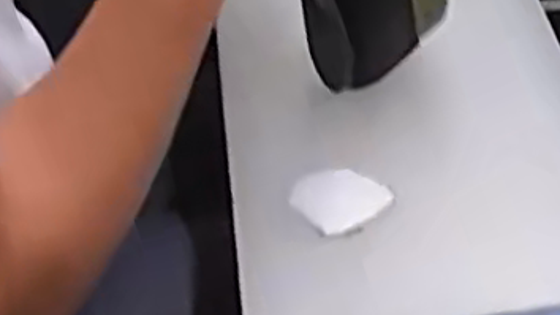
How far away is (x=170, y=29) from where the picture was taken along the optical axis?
52.7cm

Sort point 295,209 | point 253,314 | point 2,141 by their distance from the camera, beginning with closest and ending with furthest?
point 2,141
point 253,314
point 295,209

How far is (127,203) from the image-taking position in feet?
1.748

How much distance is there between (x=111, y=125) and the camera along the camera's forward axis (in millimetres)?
533

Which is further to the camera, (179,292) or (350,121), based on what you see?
(179,292)

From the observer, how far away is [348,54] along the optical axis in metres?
0.693

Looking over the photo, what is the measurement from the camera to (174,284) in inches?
30.77

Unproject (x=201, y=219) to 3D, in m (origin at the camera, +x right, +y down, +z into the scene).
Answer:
(-0.058, 0.045, 0.775)

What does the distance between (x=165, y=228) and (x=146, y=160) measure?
25.5cm

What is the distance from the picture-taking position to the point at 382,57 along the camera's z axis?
28.89 inches

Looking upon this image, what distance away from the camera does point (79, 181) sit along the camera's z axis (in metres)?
0.526

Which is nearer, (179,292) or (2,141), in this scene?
(2,141)

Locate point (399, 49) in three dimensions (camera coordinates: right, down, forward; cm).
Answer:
(8.2, -7.5, 73.6)

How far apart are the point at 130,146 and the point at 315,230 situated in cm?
15.2

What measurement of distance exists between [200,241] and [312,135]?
13.8 cm

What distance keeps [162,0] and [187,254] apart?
0.981 feet

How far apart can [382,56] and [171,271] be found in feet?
0.724

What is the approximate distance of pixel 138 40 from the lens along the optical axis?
0.529 meters

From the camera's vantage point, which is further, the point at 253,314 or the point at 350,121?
the point at 350,121

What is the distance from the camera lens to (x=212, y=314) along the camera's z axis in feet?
2.543

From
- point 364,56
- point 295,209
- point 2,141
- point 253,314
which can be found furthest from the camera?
point 364,56

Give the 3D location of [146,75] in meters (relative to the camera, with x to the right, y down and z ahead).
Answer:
(-0.068, -0.042, 0.535)

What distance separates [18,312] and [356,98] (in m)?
0.302
